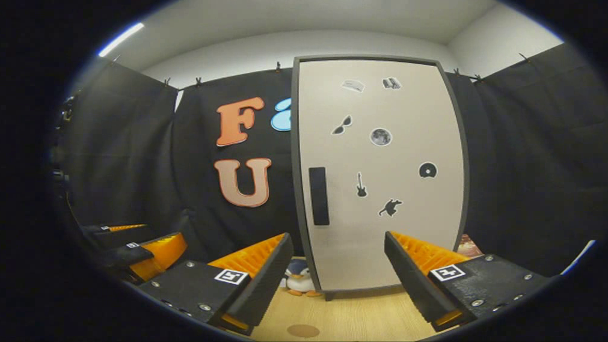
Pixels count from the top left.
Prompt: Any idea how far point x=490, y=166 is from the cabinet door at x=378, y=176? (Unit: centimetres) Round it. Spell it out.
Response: One hundred sixteen centimetres

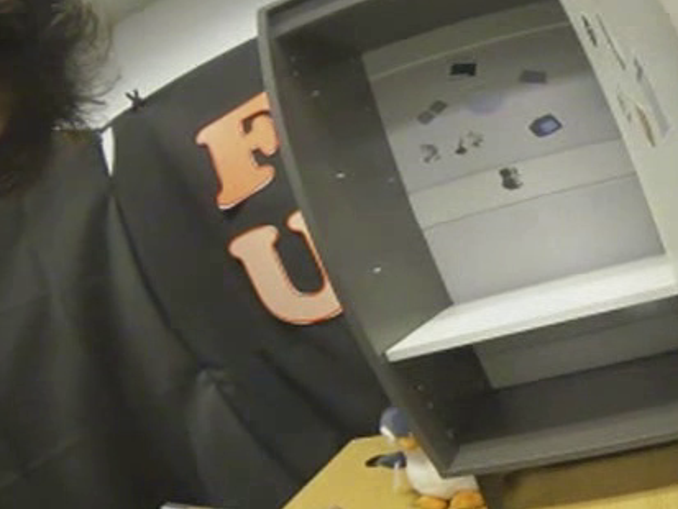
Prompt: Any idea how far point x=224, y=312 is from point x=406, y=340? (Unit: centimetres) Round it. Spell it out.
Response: Seventy-six centimetres

